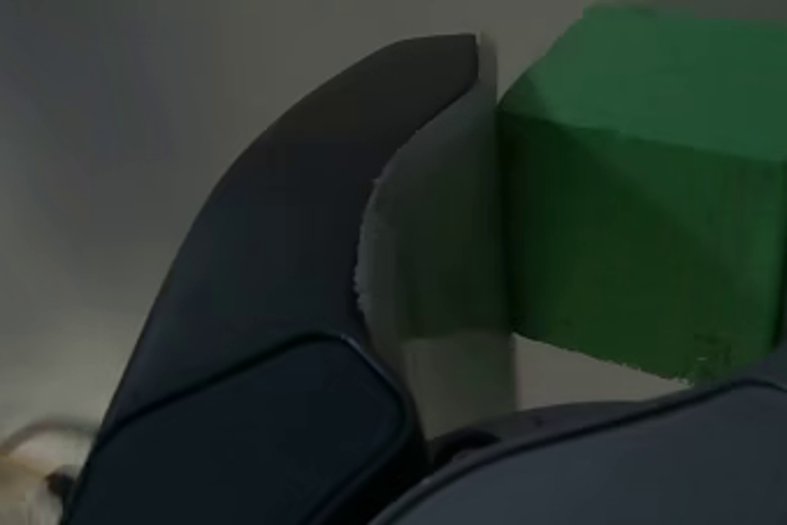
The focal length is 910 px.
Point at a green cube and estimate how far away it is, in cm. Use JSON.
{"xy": [660, 187], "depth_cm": 10.4}
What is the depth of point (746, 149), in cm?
10.0
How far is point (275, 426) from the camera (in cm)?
6.6
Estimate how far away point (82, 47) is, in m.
0.245
